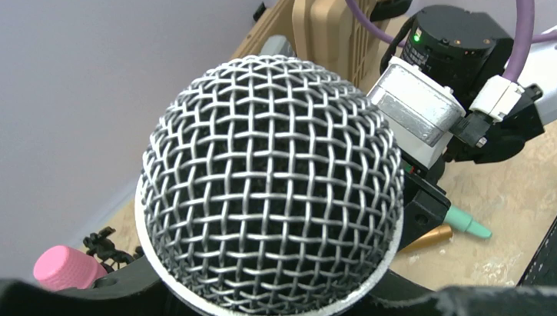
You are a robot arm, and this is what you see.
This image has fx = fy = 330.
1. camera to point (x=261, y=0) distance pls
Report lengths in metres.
0.824 meters
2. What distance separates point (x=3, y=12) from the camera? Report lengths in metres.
0.504 meters
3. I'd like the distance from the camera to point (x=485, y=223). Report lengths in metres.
0.545 meters
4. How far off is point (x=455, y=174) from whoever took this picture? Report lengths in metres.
0.607 meters
